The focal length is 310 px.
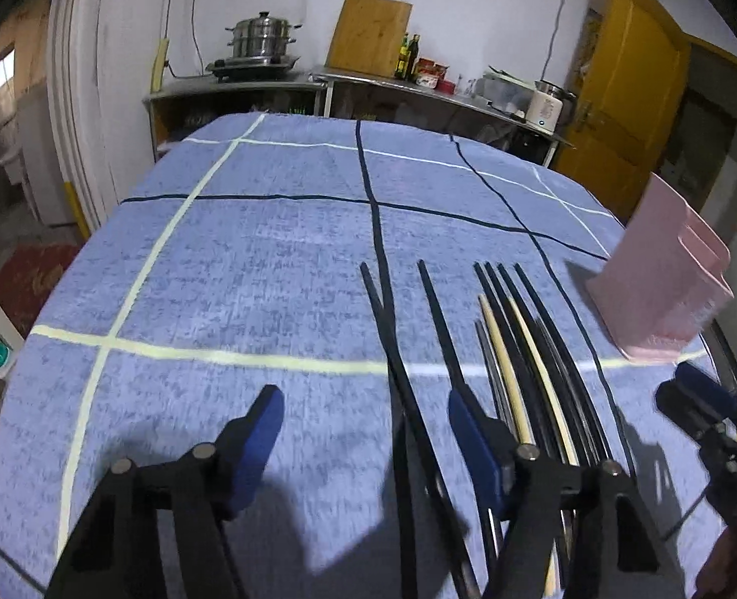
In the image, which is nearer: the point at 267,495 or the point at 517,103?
the point at 267,495

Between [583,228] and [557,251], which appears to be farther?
[583,228]

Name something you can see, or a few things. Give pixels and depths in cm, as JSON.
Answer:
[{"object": "black chopsticks", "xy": [394, 346], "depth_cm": 16.5}]

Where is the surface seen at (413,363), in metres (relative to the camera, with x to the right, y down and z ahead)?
(0.024, 0.034, 0.160)

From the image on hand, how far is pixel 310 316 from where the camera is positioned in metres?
0.168

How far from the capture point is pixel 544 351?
181mm

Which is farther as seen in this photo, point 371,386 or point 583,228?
point 583,228

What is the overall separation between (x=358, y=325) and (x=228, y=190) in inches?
7.11

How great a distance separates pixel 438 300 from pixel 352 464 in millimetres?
116

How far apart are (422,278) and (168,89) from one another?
1.288m

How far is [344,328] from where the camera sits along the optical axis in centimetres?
16.7

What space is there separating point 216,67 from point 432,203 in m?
1.101

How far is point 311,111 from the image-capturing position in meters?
0.993

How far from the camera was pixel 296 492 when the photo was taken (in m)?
0.105

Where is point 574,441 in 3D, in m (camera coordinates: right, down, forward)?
(0.123, 0.083, 0.138)

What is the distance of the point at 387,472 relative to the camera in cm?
11.8

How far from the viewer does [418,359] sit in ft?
0.533

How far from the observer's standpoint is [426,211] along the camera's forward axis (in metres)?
0.270
